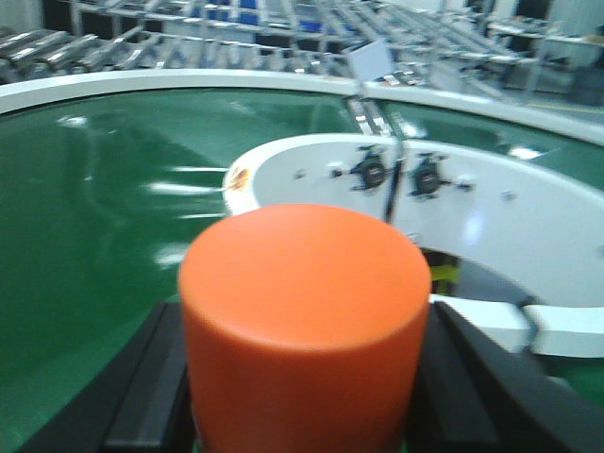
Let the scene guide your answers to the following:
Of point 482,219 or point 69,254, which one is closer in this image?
point 69,254

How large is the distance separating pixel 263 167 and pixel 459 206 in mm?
433

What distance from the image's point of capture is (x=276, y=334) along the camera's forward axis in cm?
8.0

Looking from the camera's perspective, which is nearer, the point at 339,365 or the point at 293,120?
the point at 339,365

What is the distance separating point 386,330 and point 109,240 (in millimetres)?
542

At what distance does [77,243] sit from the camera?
55.1 centimetres

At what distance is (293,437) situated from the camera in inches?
2.76

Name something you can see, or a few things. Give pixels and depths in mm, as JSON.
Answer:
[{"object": "orange capacitor", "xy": [302, 312], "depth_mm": 84}]

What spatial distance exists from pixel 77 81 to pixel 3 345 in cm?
74.6

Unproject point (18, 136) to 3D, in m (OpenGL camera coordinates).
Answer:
(-0.485, 0.128, -0.804)

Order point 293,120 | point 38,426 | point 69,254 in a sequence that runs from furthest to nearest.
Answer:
point 293,120 → point 69,254 → point 38,426

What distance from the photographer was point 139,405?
81 millimetres

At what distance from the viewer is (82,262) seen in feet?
1.699

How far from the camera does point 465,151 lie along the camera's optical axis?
924 mm

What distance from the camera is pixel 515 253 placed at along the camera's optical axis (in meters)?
0.893

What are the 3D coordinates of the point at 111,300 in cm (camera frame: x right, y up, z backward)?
(-19.0, -9.0, -47.0)

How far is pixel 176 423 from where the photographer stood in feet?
0.267

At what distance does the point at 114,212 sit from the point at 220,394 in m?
0.587
